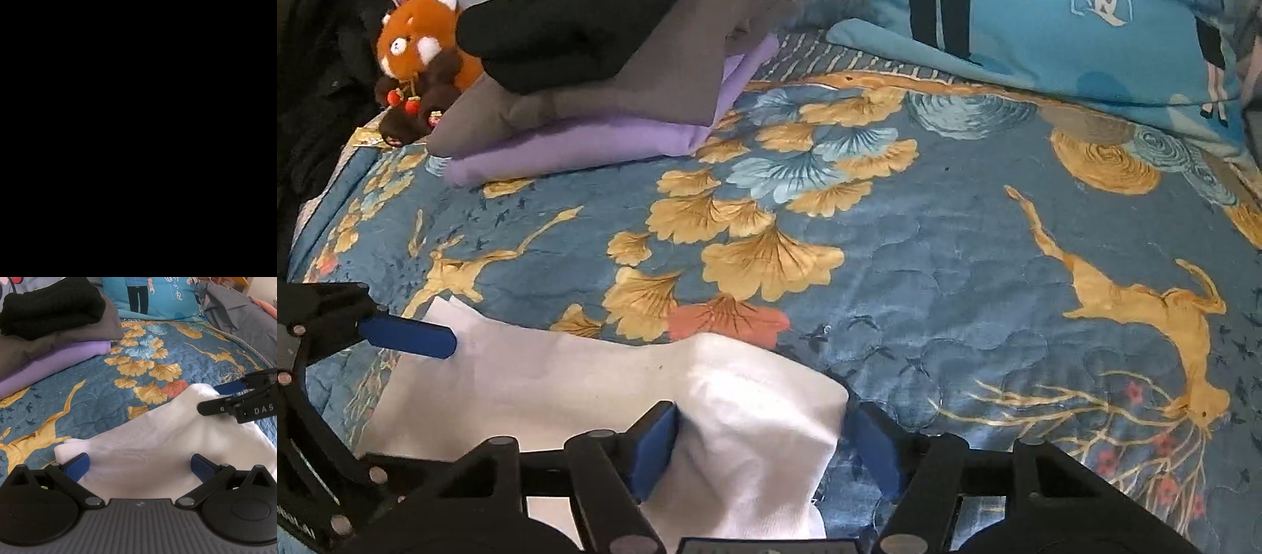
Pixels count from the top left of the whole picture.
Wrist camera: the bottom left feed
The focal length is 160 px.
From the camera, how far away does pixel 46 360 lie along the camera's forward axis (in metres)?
0.194

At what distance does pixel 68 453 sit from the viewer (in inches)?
5.50

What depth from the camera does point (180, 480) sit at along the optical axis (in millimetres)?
145

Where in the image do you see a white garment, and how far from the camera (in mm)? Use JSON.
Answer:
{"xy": [157, 439], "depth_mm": 165}

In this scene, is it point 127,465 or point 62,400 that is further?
point 62,400

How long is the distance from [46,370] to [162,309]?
35.3 cm

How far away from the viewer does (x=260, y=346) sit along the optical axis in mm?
391

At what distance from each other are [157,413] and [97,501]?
5.46 inches

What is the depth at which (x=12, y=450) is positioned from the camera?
15.3 centimetres

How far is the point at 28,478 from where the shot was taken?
6.9 cm

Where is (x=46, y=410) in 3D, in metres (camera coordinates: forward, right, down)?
(0.187, -0.122, -0.007)

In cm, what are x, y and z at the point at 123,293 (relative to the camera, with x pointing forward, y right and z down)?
(33.5, -4.1, -32.1)

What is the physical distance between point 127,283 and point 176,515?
474 mm

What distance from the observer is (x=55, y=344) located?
0.180 meters

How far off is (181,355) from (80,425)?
0.232 meters

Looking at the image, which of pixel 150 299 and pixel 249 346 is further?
pixel 249 346

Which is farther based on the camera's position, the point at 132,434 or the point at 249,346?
the point at 249,346

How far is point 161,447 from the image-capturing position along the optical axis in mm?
159
